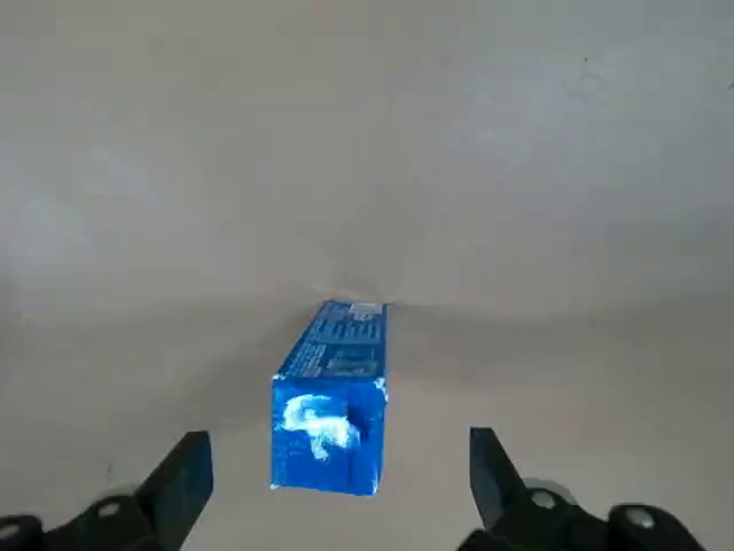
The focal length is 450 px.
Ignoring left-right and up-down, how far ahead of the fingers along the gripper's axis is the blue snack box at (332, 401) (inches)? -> 2.3 in
